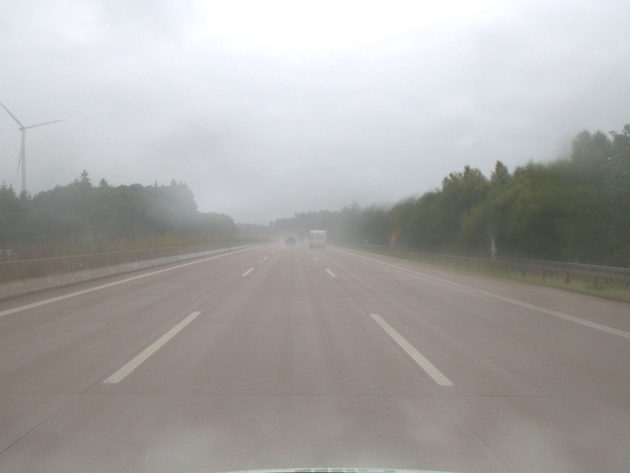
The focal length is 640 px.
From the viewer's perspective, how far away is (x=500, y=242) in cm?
2867

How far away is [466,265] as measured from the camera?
31.1 m

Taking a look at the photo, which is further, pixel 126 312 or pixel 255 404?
pixel 126 312

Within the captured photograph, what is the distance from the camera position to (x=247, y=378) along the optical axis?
6.82m

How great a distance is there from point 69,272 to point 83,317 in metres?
7.63

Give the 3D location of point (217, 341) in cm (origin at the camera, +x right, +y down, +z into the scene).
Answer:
(-141, 144, 914)

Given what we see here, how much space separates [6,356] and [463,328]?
6.92 m

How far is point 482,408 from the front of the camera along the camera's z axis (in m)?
5.72

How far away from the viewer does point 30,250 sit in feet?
54.9

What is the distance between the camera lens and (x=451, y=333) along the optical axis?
1013 cm

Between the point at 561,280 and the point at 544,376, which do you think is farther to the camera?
the point at 561,280

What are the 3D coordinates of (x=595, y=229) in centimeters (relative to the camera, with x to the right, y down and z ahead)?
(2261, -55, 5138)

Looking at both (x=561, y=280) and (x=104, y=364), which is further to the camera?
(x=561, y=280)

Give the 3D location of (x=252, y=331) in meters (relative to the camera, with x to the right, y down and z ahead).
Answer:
(-1.00, 1.45, 10.15)

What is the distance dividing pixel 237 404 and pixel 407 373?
2188mm

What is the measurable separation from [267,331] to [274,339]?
0.93 m

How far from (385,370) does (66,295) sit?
422 inches

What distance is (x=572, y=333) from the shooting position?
10370 millimetres

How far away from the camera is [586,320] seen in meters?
11.9

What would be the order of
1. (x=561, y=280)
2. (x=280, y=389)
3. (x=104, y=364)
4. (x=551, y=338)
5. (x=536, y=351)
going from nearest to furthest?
(x=280, y=389) < (x=104, y=364) < (x=536, y=351) < (x=551, y=338) < (x=561, y=280)

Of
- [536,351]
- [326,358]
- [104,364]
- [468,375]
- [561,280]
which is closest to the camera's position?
[468,375]

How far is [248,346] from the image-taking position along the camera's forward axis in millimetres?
8673

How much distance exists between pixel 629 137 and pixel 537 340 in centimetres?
4932
